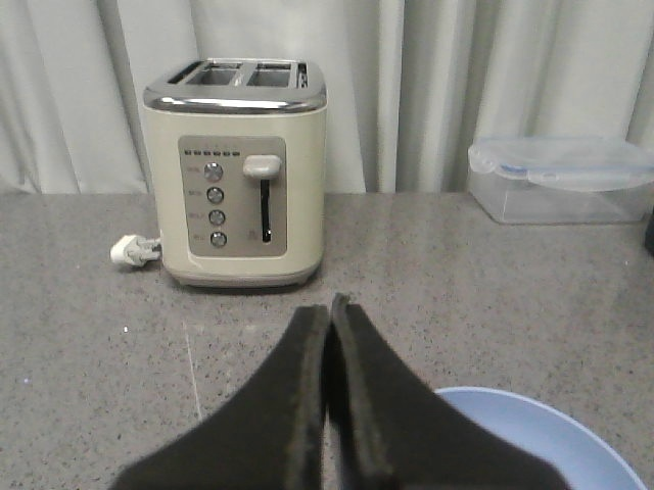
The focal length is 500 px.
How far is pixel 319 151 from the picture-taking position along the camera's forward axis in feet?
1.366

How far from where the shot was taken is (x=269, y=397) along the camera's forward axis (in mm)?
77

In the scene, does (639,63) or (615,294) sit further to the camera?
(639,63)

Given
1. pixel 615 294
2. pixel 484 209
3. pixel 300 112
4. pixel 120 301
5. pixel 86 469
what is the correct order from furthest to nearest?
pixel 484 209, pixel 615 294, pixel 120 301, pixel 300 112, pixel 86 469

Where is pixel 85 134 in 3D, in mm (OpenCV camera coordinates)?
(-306, -111, 636)

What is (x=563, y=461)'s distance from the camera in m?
0.269

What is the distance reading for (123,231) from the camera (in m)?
0.574

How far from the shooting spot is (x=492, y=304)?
0.460 meters

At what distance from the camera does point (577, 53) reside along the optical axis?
64.3 cm

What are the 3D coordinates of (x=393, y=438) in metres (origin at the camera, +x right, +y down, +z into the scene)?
(0.009, 0.028, 0.065)

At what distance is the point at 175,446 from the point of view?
64 mm

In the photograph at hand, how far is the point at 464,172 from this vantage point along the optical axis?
0.717m

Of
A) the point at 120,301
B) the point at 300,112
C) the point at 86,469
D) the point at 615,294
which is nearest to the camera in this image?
the point at 86,469

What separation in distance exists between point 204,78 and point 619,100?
0.534 meters

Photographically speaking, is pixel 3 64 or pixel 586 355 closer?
pixel 586 355

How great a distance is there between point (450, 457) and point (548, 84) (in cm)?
70.0

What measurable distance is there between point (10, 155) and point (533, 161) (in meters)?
0.649

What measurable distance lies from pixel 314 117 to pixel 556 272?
0.985 feet

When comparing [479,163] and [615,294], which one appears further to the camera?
[479,163]

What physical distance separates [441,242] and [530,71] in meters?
0.271

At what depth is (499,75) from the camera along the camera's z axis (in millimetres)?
644

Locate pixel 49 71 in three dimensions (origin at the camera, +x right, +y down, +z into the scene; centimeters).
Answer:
(-33.1, -17.9, 60.0)

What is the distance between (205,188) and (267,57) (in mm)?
277
